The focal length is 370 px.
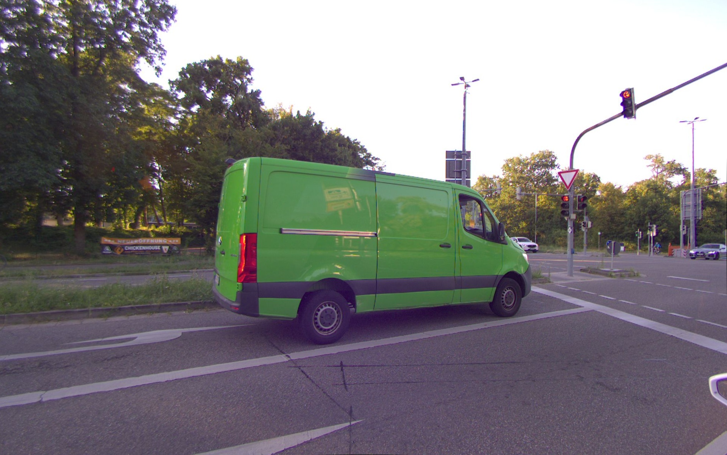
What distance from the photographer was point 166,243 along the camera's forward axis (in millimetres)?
22651

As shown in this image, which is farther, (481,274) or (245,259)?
(481,274)

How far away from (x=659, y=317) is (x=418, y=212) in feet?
16.2

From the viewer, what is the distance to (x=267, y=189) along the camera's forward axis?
460 cm

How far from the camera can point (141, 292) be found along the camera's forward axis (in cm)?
704

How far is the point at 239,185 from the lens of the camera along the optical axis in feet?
14.7

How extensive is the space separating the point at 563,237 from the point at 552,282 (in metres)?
60.4

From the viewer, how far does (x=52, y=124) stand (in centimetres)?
1667

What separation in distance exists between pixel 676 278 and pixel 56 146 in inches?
1153

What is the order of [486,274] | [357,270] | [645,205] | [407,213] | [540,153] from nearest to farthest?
[357,270] → [407,213] → [486,274] → [645,205] → [540,153]

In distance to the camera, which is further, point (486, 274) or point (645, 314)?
point (645, 314)

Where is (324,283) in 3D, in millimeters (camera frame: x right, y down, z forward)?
(-581, 718, 5201)

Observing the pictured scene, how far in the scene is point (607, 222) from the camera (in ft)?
206

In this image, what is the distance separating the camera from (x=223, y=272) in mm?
4785

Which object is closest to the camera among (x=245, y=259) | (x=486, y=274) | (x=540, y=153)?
(x=245, y=259)

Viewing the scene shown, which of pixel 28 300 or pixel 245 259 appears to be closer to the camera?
pixel 245 259

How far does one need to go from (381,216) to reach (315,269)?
4.10ft

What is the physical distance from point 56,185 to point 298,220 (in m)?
22.3

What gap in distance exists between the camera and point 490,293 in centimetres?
665

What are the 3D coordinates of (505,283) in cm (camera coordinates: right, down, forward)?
(256, 93, 687)

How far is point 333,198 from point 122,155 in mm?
20055

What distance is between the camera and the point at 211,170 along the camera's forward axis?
22882 mm

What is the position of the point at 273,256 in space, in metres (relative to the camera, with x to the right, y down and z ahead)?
(-1.14, 0.30, 4.55)
